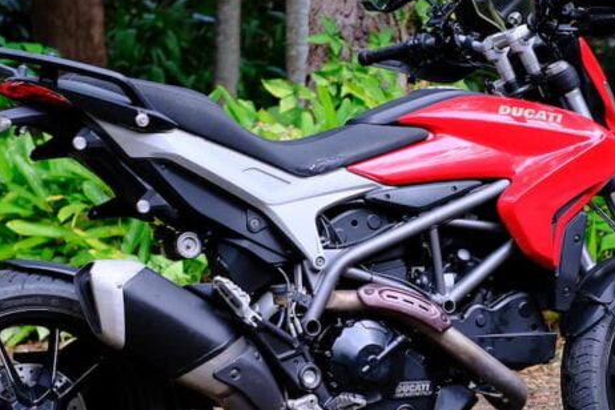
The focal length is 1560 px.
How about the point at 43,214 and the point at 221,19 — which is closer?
the point at 43,214

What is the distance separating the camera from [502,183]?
4.31 metres

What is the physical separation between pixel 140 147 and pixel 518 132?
1.11 meters

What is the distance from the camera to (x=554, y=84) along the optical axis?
4.47 m

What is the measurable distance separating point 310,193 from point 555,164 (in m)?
0.77

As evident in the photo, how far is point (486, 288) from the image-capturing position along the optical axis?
4.42 metres

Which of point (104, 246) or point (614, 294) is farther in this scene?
point (104, 246)

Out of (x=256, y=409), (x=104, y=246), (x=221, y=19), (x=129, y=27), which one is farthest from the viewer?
(x=129, y=27)

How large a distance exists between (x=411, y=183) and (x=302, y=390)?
634mm

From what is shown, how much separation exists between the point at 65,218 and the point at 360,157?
3668 millimetres

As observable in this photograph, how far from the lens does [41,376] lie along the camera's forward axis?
393cm

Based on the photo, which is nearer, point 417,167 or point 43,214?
point 417,167

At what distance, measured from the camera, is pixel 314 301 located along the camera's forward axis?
13.2ft

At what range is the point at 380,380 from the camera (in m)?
4.14

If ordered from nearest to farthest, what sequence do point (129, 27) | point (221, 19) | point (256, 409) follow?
point (256, 409)
point (221, 19)
point (129, 27)

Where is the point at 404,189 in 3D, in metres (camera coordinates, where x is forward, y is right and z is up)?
(4.18, 0.26, 0.04)

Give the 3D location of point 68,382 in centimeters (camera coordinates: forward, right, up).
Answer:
(396, -60, -45)

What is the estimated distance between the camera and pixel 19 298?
3818mm

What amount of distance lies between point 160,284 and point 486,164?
3.26 feet

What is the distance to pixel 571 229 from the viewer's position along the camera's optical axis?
4.46 metres

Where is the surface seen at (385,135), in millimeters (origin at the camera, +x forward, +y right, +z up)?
(4210, 210, 188)

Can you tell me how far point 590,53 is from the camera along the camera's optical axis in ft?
15.0

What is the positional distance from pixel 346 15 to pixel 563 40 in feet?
12.1
